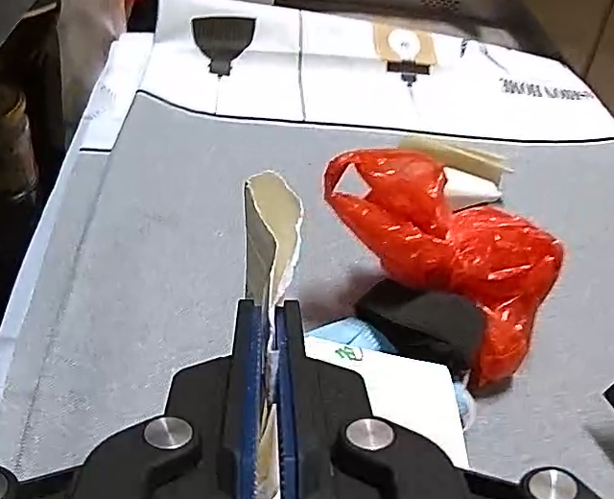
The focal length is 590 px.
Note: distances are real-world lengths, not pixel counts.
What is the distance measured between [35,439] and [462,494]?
21.8cm

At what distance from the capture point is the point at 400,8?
1.352m

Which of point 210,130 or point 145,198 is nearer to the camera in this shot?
point 145,198

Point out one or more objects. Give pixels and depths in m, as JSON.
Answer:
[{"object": "grey table mat", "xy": [175, 255], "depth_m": 0.325}, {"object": "red plastic bag", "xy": [446, 258], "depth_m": 0.286}, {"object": "cream paper bag", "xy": [268, 234], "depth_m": 0.135}]

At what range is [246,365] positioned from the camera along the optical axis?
0.100 metres

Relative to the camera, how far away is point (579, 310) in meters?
0.343

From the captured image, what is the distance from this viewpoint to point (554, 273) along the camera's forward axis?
0.937 ft

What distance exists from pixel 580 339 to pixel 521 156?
0.178 m

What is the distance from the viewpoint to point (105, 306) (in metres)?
0.289

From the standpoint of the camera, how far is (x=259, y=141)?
1.371 ft

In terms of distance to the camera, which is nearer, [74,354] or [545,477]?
[545,477]

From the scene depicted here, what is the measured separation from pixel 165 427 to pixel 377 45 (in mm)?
475

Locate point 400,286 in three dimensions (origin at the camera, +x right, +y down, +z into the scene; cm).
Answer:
(4.9, 2.0, 30.6)

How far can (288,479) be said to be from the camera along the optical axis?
7.8 centimetres

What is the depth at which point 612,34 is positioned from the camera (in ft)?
3.115

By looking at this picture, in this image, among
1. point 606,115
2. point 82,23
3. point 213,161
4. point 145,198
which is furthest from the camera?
point 82,23

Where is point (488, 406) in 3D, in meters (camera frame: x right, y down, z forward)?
(0.095, 0.083, 0.292)

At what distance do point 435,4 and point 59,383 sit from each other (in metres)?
1.359
